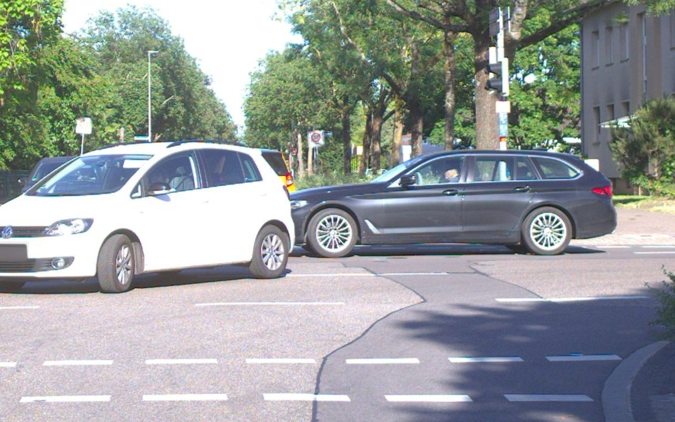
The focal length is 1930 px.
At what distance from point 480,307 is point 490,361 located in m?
4.98

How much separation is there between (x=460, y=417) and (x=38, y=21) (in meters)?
44.9

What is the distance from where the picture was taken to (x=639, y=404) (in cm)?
1152

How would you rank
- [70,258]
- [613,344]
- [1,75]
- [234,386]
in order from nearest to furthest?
[234,386]
[613,344]
[70,258]
[1,75]

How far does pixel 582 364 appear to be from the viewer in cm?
1336

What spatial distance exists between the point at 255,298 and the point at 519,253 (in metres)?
8.46

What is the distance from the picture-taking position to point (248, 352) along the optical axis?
1418 centimetres

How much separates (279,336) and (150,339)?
1012 mm

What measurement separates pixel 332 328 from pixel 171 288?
4.99 meters

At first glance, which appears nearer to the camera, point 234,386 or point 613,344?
point 234,386

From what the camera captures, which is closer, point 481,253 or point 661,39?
point 481,253

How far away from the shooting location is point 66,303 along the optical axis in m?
19.1

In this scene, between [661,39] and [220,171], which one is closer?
[220,171]

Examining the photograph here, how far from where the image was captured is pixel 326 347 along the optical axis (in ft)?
47.7

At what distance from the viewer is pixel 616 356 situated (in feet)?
44.9

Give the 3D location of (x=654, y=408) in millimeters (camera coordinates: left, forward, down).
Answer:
(-1830, 11245, 1129)

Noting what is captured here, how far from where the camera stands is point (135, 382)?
483 inches

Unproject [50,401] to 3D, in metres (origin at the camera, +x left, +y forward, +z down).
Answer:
(1.71, 11.46, 1.12)

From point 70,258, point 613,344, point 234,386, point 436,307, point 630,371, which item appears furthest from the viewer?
point 70,258

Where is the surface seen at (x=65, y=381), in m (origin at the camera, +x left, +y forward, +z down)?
(1.75, 12.40, 1.09)

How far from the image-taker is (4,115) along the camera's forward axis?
64.0m

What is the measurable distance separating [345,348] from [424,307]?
13.3ft

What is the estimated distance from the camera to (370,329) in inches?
622
